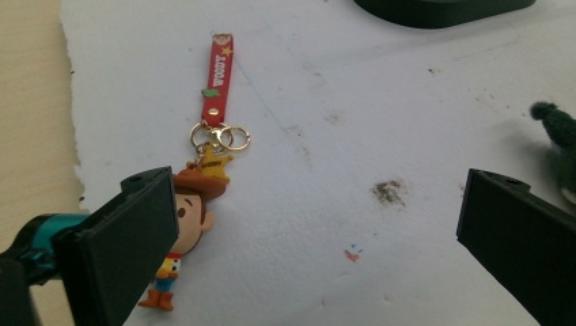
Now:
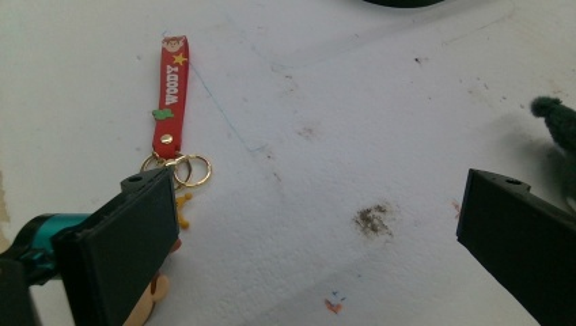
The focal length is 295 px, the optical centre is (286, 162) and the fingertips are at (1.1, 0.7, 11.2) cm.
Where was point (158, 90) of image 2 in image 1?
[207, 75]
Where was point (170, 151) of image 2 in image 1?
[216, 121]
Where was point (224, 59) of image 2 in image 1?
[263, 56]
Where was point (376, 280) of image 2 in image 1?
[390, 239]
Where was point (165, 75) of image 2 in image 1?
[213, 63]
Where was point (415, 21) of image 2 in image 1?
[429, 39]
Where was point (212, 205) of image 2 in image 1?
[249, 168]
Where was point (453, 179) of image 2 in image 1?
[459, 167]
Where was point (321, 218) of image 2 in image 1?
[343, 186]
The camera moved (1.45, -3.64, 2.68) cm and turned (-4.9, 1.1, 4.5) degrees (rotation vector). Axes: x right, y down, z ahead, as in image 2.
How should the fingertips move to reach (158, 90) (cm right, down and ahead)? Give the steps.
Same point in image 1: (207, 75)
Lens distortion: small
Corrected for the turn = (207, 75) rotated by (4.9, -1.1, -4.5) degrees = (191, 53)
Parallax in y = 53 - 90 = -37 px
Pixels from centre = 53 - 162 = -109 px
Depth = (focal length × move down - pixels from centre × move ahead) / parallax = (295 × (-3.64) - (-109) × 2.68) / (-37) = (-1073.8 - (-292.12)) / (-37) = -781.68 / (-37) = 21.1 cm
Right of the camera = (x - centre x) × depth / focal length = (158 - 286) × 21.1 / 295 = -9.2 cm
Down from the camera = (y - centre y) × depth / focal length = (90 - 162) × 21.1 / 295 = -5.1 cm
Offset = (right, down, depth) - fingertips = (-9.2, -5.1, 21.1) - (1.1, 0.7, 11.2) = (-10.3, -5.8, 9.9) cm
Between the fingers? no
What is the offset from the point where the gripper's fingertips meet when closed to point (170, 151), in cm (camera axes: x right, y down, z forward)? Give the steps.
Same point in image 1: (216, 121)
Lens distortion: small
Corrected for the turn = (216, 121) rotated by (4.9, -1.1, -4.5) degrees = (205, 101)
Parallax in y = 101 - 151 = -50 px
Pixels from centre = 101 - 162 = -61 px
Depth = (focal length × move down - pixels from centre × move ahead) / parallax = (295 × (-3.64) - (-61) × 2.68) / (-50) = (-1073.8 - (-163.48)) / (-50) = -910.32 / (-50) = 18.2 cm
Right of the camera = (x - centre x) × depth / focal length = (170 - 286) × 18.2 / 295 = -7.2 cm
Down from the camera = (y - centre y) × depth / focal length = (151 - 162) × 18.2 / 295 = -0.7 cm
Offset = (right, down, depth) - fingertips = (-7.2, -0.7, 18.2) - (1.1, 0.7, 11.2) = (-8.3, -1.4, 7.0) cm
Between the fingers? no
